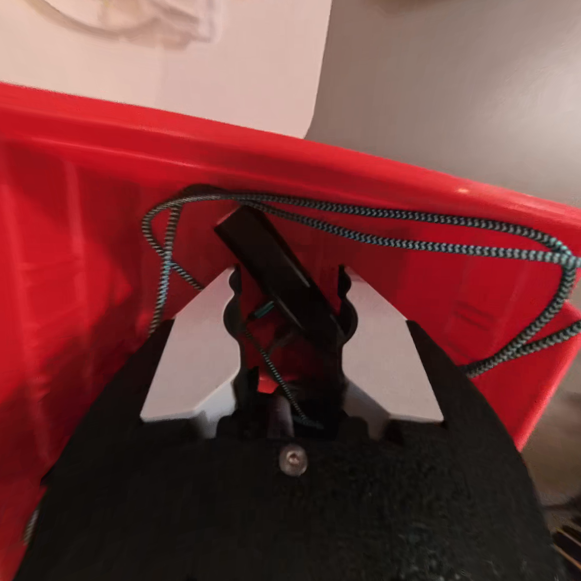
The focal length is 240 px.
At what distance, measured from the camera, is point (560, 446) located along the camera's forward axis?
28.4 centimetres

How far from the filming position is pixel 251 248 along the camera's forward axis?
0.128 meters

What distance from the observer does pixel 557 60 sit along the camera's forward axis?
0.154 meters

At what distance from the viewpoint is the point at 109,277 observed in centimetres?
13.2

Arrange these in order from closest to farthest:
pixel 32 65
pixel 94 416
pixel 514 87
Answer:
pixel 94 416 → pixel 32 65 → pixel 514 87

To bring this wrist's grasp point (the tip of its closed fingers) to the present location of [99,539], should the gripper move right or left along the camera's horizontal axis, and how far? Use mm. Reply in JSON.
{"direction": "left", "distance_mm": 32}

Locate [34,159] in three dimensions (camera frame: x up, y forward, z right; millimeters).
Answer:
(44, 83, -87)

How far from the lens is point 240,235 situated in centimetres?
12.6

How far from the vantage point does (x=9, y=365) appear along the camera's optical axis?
0.088m

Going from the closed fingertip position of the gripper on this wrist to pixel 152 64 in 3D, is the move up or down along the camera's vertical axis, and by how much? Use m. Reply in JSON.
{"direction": "up", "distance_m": 0.104}

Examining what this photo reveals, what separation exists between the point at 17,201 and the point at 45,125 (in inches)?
1.36

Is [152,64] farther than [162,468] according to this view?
Yes

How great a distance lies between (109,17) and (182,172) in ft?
0.331

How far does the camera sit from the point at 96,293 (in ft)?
0.407

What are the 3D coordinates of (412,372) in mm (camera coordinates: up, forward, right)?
(-24, 72, 36)

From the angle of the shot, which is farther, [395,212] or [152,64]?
[152,64]

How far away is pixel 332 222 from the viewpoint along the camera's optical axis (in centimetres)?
15.4

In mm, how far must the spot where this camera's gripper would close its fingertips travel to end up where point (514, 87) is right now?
183

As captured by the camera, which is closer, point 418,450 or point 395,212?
point 418,450

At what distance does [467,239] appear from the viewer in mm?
125

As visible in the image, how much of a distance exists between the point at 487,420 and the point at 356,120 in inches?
6.53

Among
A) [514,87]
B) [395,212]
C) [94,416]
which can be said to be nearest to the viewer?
[94,416]

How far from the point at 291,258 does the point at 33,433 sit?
0.452 feet

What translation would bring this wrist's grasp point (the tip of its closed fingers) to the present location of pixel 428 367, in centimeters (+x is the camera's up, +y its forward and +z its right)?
(-3.9, -7.8, 4.2)

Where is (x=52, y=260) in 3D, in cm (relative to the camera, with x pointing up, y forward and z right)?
(1.2, 9.7, -9.5)

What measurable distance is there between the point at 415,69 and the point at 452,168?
65 mm

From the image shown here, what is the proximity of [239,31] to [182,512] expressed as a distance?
0.642 ft
